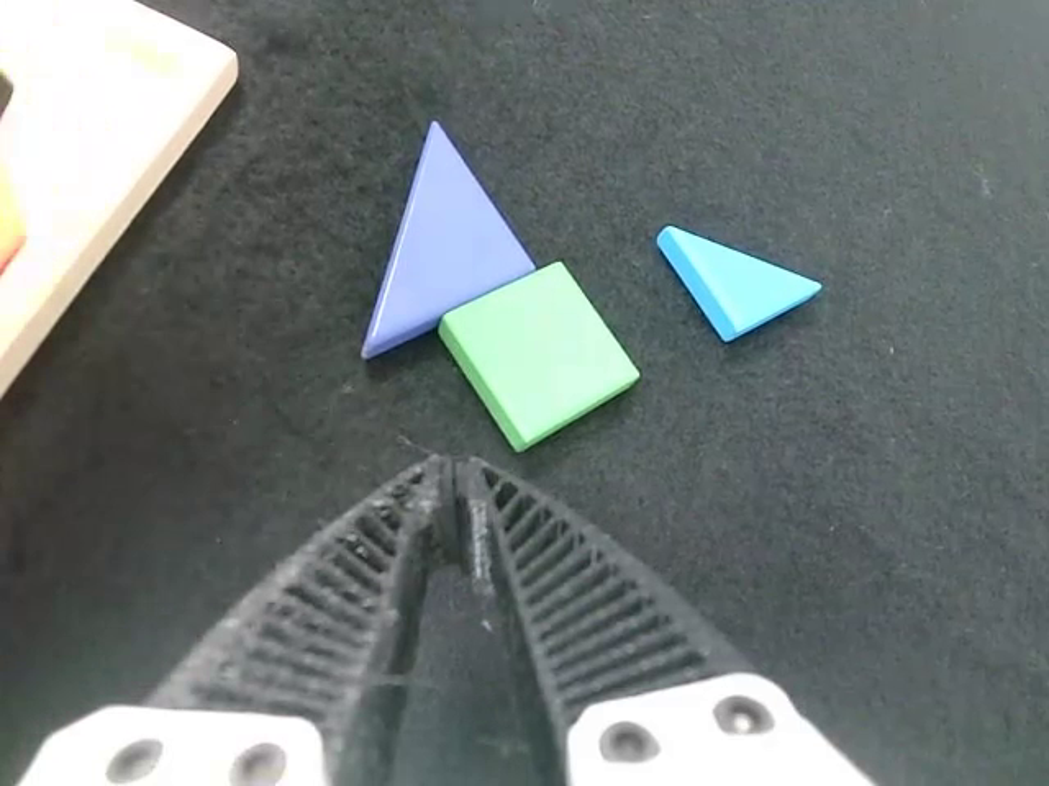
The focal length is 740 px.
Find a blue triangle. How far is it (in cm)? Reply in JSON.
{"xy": [738, 284], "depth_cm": 19.8}
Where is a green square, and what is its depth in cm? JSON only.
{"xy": [540, 351], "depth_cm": 17.3}
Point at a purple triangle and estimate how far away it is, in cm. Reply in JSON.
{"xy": [445, 246], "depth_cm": 17.8}
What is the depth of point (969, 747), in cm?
17.5
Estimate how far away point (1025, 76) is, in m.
0.278
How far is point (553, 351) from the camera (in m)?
0.174
